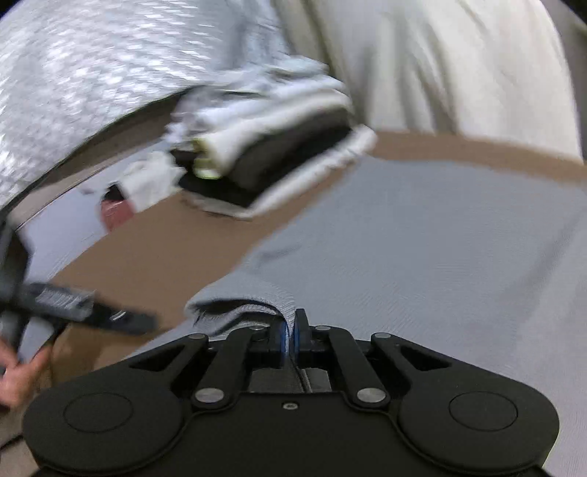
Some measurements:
How far back from the lens is pixel (169, 253) (cm)? Leave out the unit.

43.9

Tell me how far into the scene the grey garment at (422, 238) sits, measured from the camera. Report lengths in cm. Leave out the unit.

29.4

Compare pixel (508, 335) with pixel (316, 254): which one is closer to the camera?

pixel (508, 335)

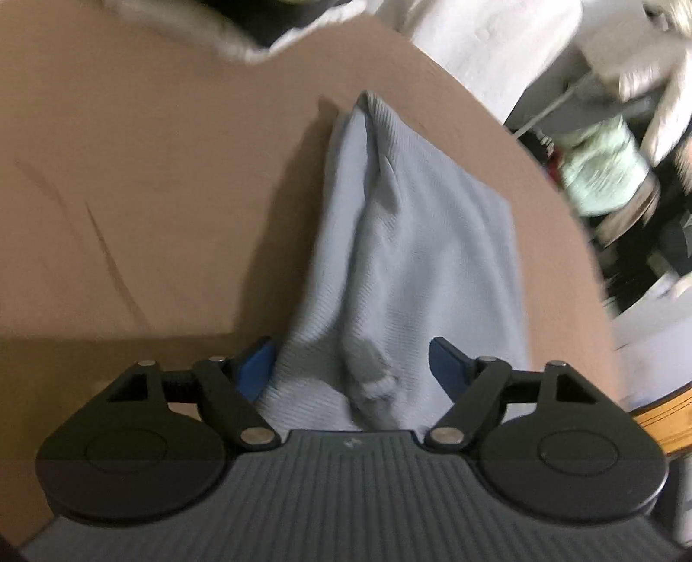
How far back from the lens is pixel (479, 46) (cm)? Leave out the unit.

75.3

Tell me how far into the scene pixel (575, 502) sits, measured from the camera. Report lengths in cm. Leave out the unit.

3.7

Compare pixel (559, 382) with pixel (536, 278): which one is closer to the camera?

pixel (559, 382)

